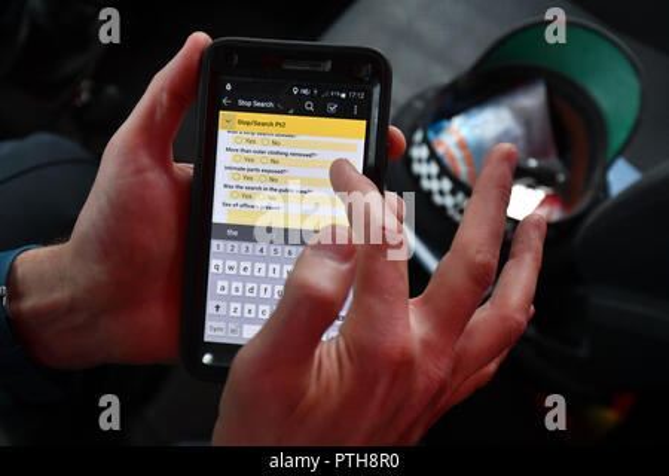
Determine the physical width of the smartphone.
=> 8.2 cm.
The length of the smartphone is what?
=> 15.6 cm.
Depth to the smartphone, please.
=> 29.4 cm.
